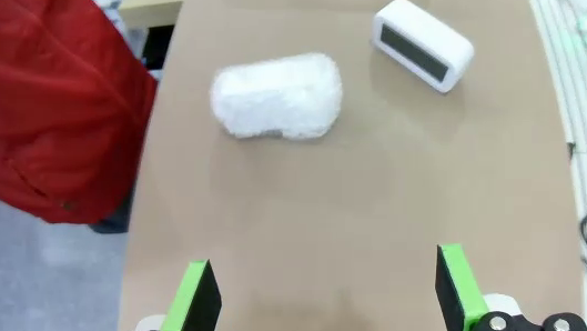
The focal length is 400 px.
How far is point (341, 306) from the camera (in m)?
0.442
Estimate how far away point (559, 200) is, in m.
0.475
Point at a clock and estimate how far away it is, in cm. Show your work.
Location: (427, 48)
Endpoints: (378, 13), (463, 72)
Apparent size = sqrt((463 - 378)^2 + (72 - 13)^2) = 103 px
Physical size: about 13.6 cm
Depth = focal length * physical size / apparent size = 400 * 13.6 / 103 = 52.8 cm
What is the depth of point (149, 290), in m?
0.454
